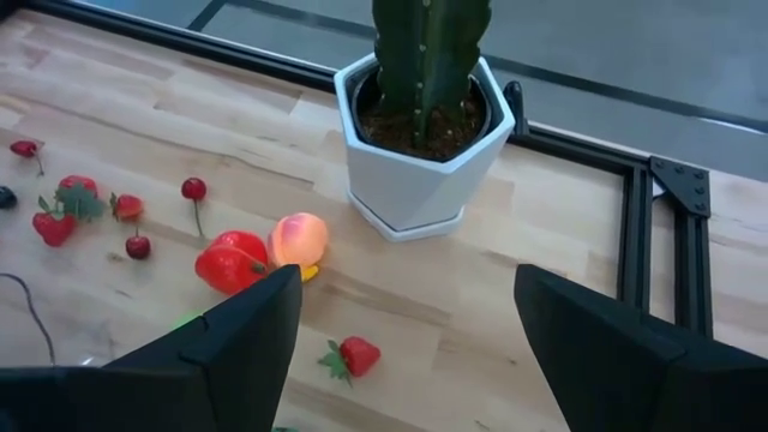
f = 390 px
If this photo were mirrored side-to-side, on which side of centre would the red berry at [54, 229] be: left or right?

right

Suppose a robot must pull the red berry, not push it, so it ends up further off-centre in the image. Which side of the red berry should the gripper hold, left or right?

left

